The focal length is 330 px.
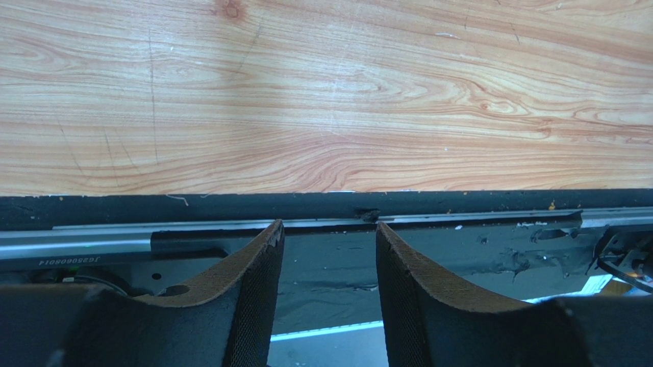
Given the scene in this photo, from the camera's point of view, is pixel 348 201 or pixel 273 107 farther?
pixel 348 201

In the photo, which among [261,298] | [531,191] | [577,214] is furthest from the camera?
[577,214]

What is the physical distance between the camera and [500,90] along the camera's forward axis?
0.243m

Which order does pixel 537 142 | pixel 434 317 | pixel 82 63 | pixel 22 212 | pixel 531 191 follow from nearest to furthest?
1. pixel 434 317
2. pixel 82 63
3. pixel 22 212
4. pixel 537 142
5. pixel 531 191

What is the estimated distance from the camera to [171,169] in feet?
0.691

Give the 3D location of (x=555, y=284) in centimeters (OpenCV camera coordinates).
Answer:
(27.2, 11.9, 39.8)

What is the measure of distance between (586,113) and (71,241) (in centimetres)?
40.7

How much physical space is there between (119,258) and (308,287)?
0.486ft

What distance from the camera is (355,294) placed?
0.312 m

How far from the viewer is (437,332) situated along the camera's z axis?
62 millimetres

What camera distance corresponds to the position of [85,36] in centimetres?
16.4

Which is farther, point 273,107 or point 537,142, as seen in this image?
point 537,142

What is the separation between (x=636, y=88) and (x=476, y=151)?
15.0 cm

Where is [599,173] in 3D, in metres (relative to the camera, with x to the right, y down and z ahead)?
(0.264, -0.014, 0.322)

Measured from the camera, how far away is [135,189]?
0.693 ft

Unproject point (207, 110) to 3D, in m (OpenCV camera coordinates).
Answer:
(-0.074, -0.046, 0.198)

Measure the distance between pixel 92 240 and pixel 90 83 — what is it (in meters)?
0.110

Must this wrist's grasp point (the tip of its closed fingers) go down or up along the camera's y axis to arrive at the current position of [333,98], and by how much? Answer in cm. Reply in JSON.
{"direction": "up", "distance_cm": 7.6}

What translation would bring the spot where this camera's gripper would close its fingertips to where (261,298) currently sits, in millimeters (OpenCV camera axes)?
(-20, 15, -49)

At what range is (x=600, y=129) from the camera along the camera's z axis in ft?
0.955

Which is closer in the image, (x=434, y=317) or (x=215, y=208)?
(x=434, y=317)

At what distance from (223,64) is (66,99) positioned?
85 mm

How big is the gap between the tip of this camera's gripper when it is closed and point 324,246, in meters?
0.132

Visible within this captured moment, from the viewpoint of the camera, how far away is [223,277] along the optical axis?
3.33 inches

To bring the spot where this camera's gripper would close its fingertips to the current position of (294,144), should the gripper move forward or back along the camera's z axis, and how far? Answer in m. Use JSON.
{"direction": "forward", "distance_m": 0.074}

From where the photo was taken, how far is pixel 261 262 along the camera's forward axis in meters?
0.098

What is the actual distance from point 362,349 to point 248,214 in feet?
0.721
